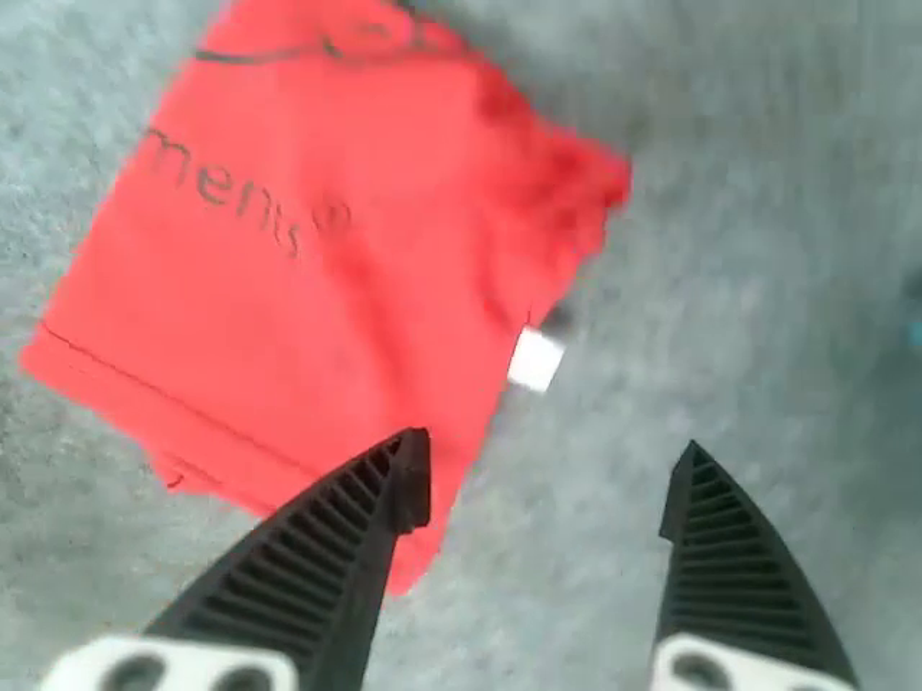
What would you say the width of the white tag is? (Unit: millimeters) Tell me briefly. 16 mm
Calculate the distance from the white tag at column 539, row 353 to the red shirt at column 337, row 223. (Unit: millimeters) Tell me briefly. Straight line: 81 mm.
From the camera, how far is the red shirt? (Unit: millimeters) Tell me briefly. 220 mm from the camera.
